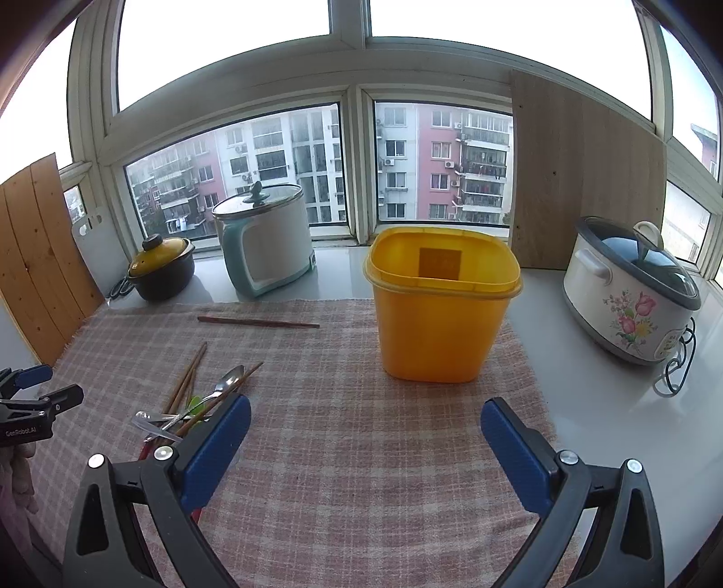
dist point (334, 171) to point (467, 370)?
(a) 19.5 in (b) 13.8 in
a
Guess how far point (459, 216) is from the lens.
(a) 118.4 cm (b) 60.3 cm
b
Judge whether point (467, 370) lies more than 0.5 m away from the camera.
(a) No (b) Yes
a
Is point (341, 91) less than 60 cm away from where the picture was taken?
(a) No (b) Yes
b
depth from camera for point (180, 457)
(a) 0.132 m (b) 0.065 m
b
